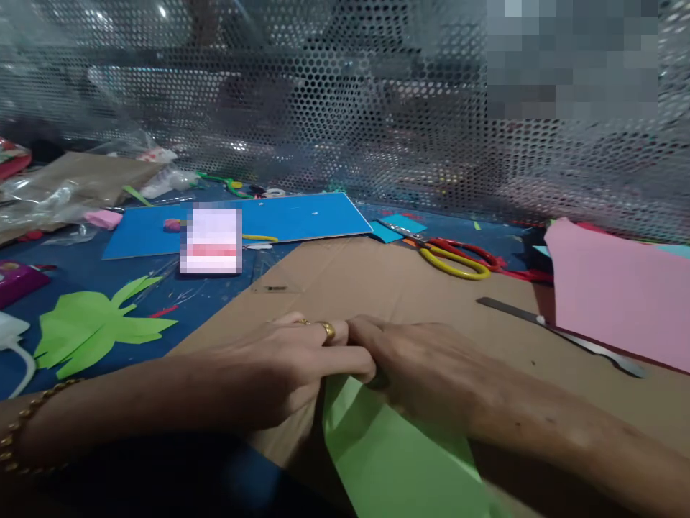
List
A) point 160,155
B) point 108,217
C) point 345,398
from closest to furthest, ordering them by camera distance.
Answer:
point 345,398 → point 108,217 → point 160,155

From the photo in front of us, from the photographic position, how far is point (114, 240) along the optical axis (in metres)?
0.275

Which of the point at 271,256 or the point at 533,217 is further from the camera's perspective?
the point at 533,217

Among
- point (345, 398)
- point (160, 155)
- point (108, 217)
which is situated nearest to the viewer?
point (345, 398)

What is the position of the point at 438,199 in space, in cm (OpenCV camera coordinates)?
(18.3, -15.9, 50.4)

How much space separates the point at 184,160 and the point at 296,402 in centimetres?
70.5

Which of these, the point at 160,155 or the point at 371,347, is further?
the point at 160,155

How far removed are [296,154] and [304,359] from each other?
1.853 feet

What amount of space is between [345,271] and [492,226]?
36.0 centimetres

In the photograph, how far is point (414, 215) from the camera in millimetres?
497

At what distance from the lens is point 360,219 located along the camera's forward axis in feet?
1.320

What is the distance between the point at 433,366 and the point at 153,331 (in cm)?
24.9

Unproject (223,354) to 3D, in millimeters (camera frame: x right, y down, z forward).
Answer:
(-78, 82, 132)

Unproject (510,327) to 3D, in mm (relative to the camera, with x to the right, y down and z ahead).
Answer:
(178, 100, 286)

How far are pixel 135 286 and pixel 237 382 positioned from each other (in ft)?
0.743

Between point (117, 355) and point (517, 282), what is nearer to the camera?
point (117, 355)

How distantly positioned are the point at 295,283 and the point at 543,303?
12.34 inches

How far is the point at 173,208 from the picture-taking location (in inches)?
13.93

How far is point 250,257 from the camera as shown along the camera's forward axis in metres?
0.304

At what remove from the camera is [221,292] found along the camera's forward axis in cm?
24.9

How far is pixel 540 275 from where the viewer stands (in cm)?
39.0

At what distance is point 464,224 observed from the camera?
1.614 feet

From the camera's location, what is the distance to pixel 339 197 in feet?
1.457
